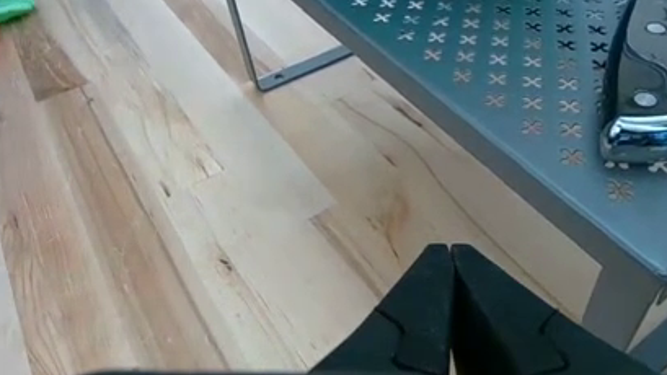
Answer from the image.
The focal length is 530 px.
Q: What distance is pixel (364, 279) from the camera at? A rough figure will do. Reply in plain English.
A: 282 millimeters from the camera.
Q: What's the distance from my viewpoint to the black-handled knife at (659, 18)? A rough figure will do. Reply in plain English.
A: Its depth is about 153 millimeters.
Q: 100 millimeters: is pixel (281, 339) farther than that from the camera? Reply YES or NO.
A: YES
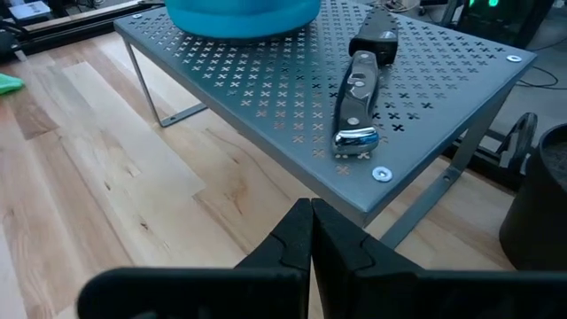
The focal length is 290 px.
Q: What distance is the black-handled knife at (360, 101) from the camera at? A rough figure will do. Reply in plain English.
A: 159 millimeters from the camera.
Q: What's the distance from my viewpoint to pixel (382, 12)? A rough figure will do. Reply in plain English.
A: Its depth is about 262 millimeters.
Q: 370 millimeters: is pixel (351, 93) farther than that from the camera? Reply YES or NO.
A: NO
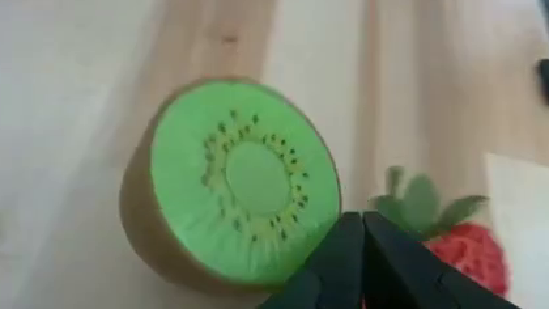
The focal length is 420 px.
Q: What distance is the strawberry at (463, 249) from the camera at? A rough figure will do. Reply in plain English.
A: 97 millimeters from the camera.
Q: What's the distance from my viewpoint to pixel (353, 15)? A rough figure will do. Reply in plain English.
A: Its depth is about 177 millimeters.
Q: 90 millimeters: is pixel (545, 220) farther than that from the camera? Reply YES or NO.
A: YES
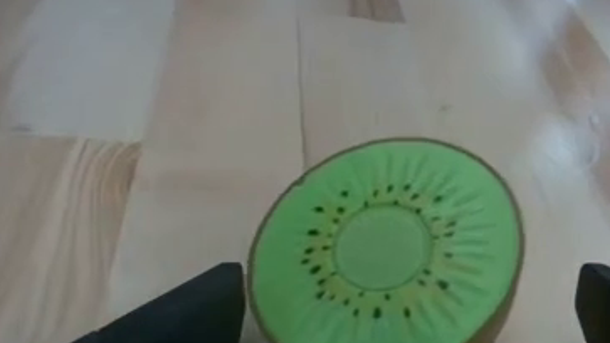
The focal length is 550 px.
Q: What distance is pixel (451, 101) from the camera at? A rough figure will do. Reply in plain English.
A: 186 millimeters from the camera.
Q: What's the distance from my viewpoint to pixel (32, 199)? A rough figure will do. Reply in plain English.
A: Its depth is about 137 millimeters.
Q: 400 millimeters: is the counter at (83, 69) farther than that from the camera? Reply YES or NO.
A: NO
